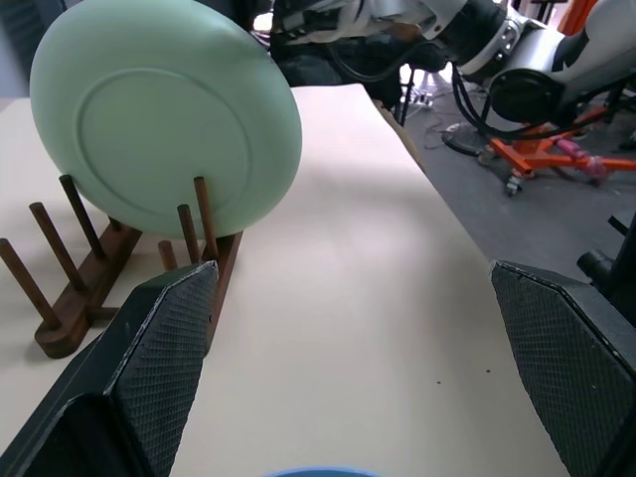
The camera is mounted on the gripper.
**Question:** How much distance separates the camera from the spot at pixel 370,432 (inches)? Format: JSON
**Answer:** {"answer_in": 8.9}

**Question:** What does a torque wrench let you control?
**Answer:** How tightly a fastener is turned

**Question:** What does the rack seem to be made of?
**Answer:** Dark wood

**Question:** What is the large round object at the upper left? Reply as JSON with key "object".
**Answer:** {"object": "plate"}

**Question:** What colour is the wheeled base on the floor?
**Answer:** Orange

